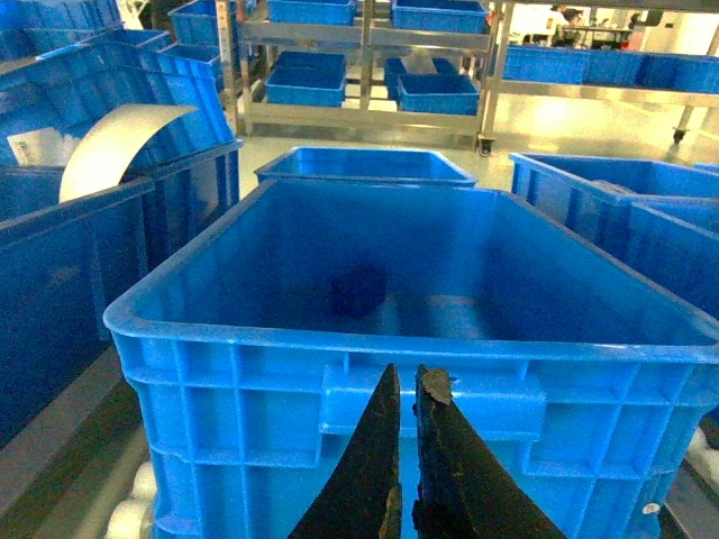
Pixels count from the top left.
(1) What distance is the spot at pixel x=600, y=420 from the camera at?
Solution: roughly 9.1 in
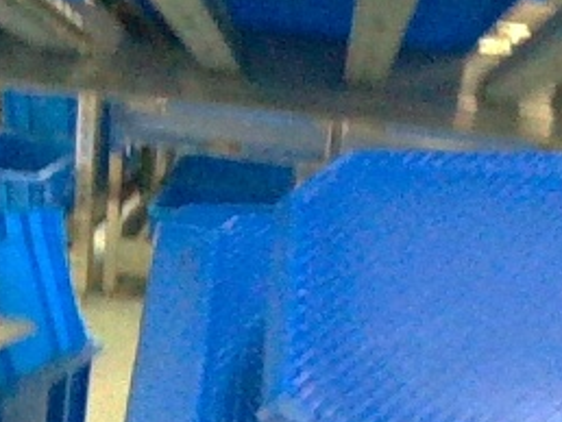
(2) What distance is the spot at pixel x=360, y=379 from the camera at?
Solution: roughly 2.4 in
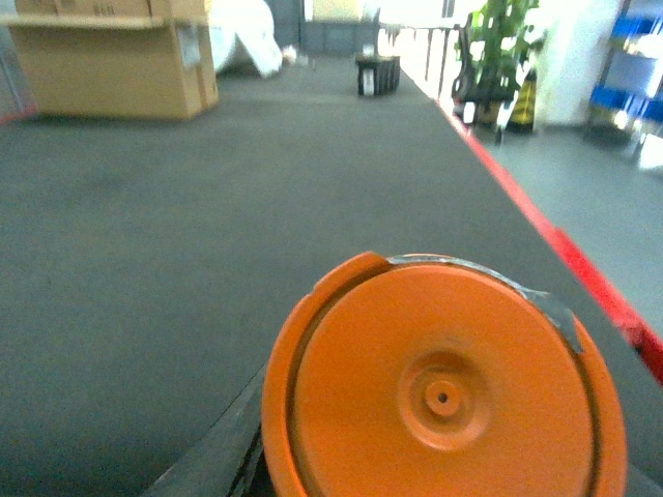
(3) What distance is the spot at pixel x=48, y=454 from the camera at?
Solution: roughly 12.4 in
